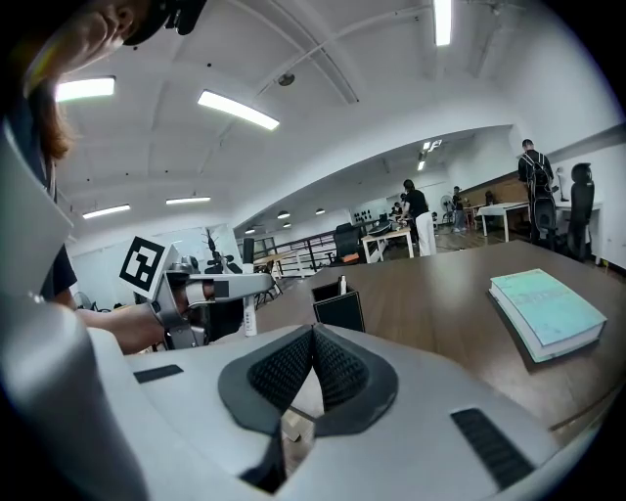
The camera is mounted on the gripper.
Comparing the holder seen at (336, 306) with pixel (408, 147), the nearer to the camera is the holder seen at (336, 306).
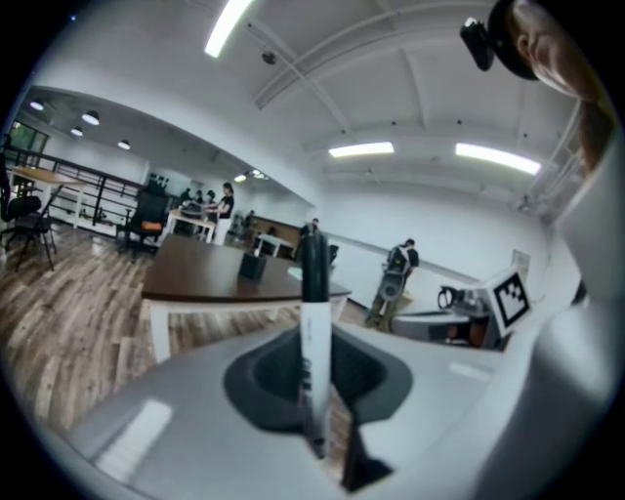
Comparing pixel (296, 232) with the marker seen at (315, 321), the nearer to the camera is the marker seen at (315, 321).
